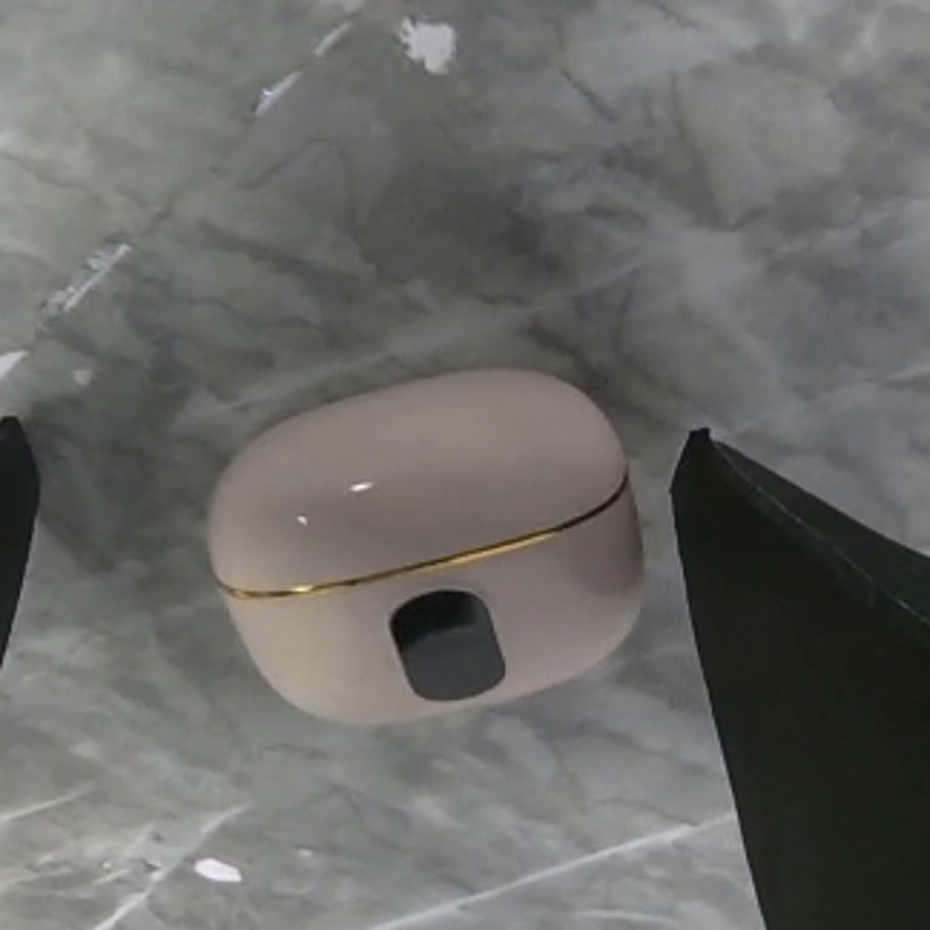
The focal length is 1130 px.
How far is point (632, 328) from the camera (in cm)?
14.6
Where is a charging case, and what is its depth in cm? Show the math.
Pixel: (426, 541)
Opposite edges: (230, 599), (631, 498)
Apparent size = √((631 − 230)² + (599 − 498)²) = 414 px
True size ≈ 5.0 cm
Distance from the camera = focal length × true size ÷ apparent size = 1130 × 5.0 ÷ 414 = 13.6 cm
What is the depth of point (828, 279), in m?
0.14
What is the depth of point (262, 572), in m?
0.13
